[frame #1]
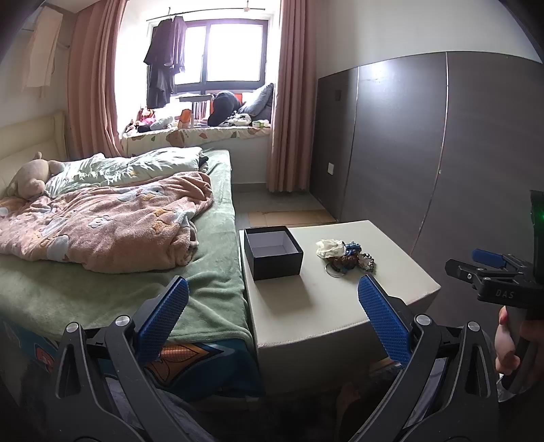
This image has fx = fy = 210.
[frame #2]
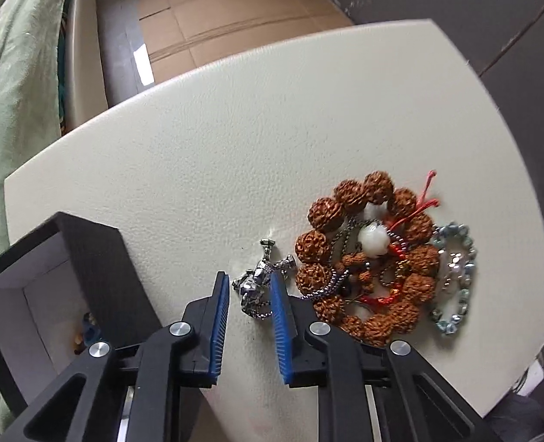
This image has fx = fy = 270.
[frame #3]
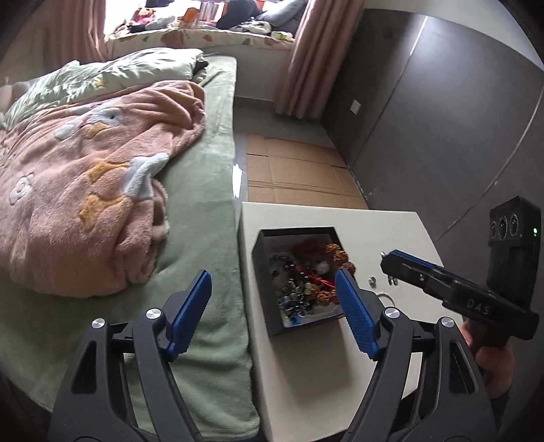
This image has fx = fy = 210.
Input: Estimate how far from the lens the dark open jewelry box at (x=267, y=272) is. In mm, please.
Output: Around 222 millimetres.
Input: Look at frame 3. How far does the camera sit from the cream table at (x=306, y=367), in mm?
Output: The depth is 205 millimetres.
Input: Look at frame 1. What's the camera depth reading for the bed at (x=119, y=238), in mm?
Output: Roughly 390 millimetres.
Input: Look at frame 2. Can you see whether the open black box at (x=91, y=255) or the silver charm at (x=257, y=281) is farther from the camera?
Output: My answer is the silver charm.
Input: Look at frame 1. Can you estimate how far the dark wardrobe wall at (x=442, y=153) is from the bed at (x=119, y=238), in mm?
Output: Around 1150 millimetres, point to point.
